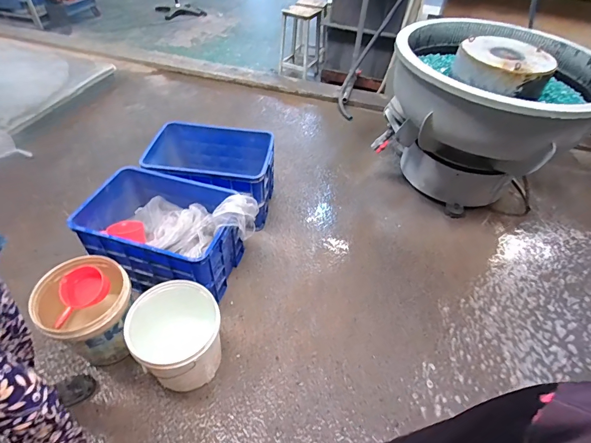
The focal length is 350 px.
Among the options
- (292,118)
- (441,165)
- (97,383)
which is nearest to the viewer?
(97,383)

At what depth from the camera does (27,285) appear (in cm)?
159.2

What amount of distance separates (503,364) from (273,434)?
1009mm

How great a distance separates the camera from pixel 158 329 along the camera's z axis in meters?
1.185

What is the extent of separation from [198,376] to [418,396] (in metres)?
0.860

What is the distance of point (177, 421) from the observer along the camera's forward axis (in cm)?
128.5

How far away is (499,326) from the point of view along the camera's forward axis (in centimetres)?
162.5

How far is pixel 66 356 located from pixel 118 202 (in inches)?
27.41

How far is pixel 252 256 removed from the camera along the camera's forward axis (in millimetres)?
1783

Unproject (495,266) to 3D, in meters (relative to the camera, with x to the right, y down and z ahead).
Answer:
(1.045, 0.237, 1.834)

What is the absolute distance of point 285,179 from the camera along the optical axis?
2214 millimetres

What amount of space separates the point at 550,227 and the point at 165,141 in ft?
7.507

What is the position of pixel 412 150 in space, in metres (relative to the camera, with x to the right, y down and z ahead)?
(0.669, -0.407, 2.016)

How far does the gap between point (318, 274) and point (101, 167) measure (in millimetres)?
1653

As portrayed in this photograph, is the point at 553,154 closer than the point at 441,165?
Yes

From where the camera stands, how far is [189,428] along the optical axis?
1270 millimetres

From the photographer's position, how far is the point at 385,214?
2021mm

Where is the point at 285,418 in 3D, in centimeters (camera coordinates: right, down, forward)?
(-3.8, 73.3, 130.5)

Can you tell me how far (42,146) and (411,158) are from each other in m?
2.374

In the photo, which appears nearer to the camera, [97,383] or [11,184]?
[97,383]

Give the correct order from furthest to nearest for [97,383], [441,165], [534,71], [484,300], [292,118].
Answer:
[292,118], [441,165], [484,300], [534,71], [97,383]

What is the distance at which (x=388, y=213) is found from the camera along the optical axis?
6.613ft

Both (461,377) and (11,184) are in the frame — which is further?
(11,184)
